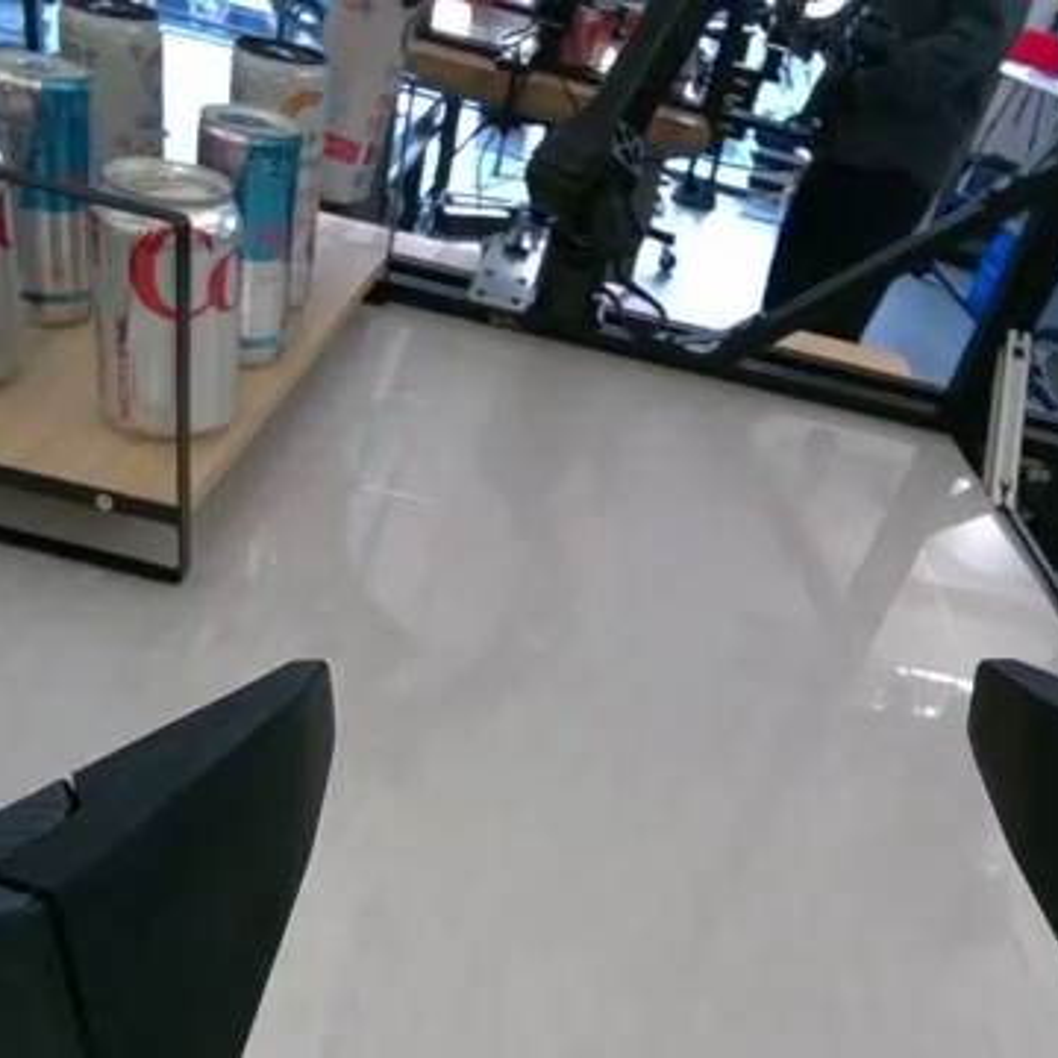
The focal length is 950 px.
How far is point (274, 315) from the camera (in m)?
0.56
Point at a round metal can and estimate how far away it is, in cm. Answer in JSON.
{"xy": [33, 86], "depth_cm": 47.7}
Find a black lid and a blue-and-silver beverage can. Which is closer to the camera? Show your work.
Black lid: at (274, 48), depth ≈ 54.5 cm
Blue-and-silver beverage can: at (248, 133), depth ≈ 49.3 cm
Depths: 49.3 < 54.5
Closer to the camera: blue-and-silver beverage can
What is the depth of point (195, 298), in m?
0.43
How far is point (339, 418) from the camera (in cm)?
64.2
